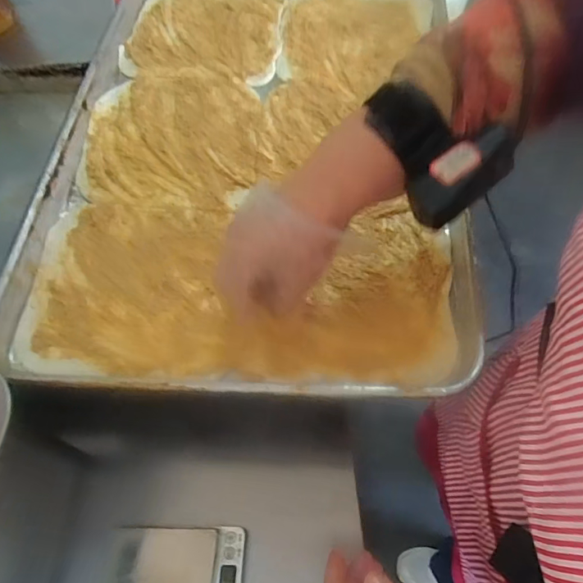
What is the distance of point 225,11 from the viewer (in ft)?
2.167

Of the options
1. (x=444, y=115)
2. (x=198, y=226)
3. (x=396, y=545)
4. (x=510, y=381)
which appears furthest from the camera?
(x=396, y=545)

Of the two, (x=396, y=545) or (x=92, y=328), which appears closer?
(x=92, y=328)

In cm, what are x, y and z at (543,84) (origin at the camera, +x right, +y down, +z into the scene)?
(15.6, -12.6, 28.6)

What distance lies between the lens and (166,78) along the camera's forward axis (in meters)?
0.588

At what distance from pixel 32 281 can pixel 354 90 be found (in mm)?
400

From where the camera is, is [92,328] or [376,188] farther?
[92,328]

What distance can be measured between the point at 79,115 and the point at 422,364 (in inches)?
17.42

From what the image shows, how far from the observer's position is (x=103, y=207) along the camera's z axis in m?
0.482

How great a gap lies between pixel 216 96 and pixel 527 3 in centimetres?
36.7

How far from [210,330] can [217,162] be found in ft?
0.664

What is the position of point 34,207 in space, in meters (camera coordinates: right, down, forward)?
(-0.237, -0.075, 0.464)

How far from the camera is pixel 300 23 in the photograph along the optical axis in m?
0.633

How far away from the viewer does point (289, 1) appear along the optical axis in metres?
0.659

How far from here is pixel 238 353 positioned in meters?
0.378

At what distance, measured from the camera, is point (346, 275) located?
1.369 feet

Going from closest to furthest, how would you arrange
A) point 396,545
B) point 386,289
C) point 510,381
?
point 510,381
point 386,289
point 396,545

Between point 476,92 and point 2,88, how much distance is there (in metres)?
0.606

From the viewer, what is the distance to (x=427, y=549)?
1013mm

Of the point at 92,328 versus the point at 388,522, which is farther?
the point at 388,522

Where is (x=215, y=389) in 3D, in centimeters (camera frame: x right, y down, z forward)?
(-5.6, 7.5, 34.4)

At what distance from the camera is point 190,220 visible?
46.8cm

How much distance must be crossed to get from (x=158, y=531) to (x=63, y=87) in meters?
0.553
